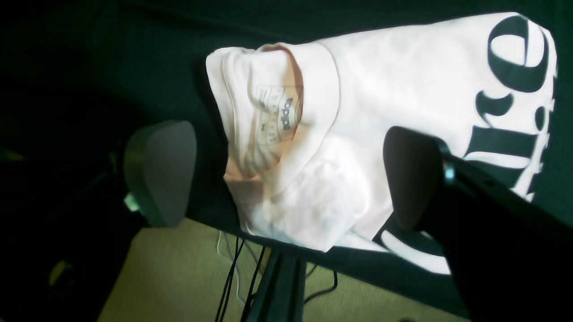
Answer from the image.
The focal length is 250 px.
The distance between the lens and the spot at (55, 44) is twenty-four centimetres.
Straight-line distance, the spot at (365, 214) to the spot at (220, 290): one hundred ten centimetres.
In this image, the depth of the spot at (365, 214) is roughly twenty-one centimetres.
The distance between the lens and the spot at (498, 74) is twenty centimetres.
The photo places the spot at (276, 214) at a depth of twenty centimetres.
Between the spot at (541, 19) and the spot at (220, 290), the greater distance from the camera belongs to the spot at (220, 290).
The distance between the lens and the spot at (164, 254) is one hundred ten centimetres.
